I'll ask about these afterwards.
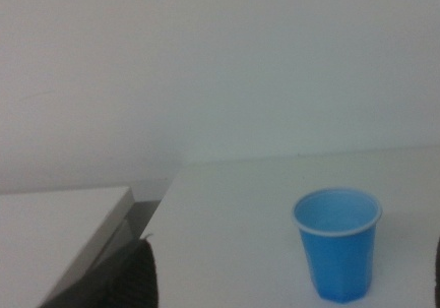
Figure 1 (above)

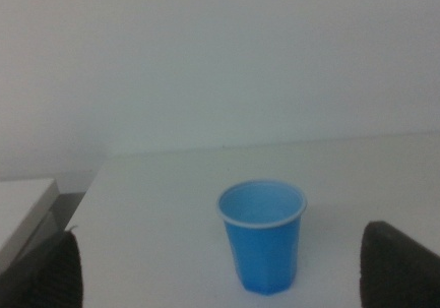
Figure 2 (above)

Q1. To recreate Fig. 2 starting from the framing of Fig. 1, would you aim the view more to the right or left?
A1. right

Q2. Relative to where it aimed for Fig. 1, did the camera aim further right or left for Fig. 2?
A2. right

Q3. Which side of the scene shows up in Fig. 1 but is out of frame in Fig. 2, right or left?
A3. left

